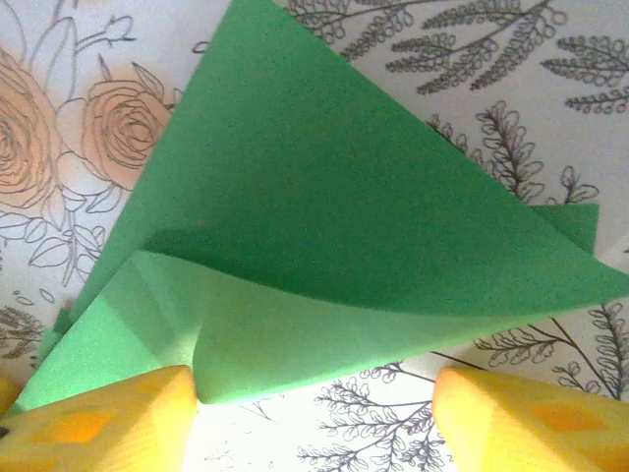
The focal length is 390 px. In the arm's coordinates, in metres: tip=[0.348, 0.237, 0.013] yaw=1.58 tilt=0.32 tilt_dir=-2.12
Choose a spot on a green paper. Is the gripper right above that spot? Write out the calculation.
Green paper: at (291, 181)
Going straight down, the gripper lands at: (322, 382)
Error right in the picture ≈ -0.006 m
Error up in the picture ≈ 0.049 m
Picture right, in the arm's axes = (cos(yaw), sin(yaw)) = (cos(1.58), sin(1.58)) = (-0.009, 1.000)
Picture up, in the arm's axes = (-sin(yaw), cos(yaw)) = (-1.000, -0.009)
Move = error right × picture right + error up × picture up = -0.006 × (-0.009, 1.000) + 0.049 × (-1.000, -0.009) = (-0.049, -0.006) m
Target = tip + move = (0.348, 0.237) + (-0.049, -0.006) = (0.299, 0.231) m
Distance to move = √((-0.049)² + (-0.006)²) = 0.049 m
Lined up (within 0.02 m)? 0.049 ≥ 0.02, so no
